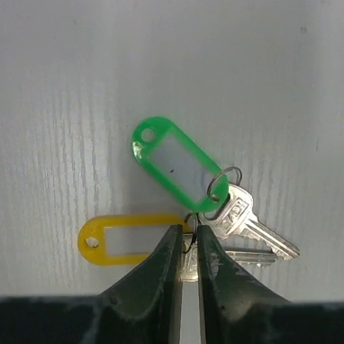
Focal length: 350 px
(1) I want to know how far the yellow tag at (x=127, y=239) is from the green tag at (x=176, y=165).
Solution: 4cm.
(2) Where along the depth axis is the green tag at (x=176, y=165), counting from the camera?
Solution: 15cm.
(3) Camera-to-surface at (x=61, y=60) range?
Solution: 14cm.
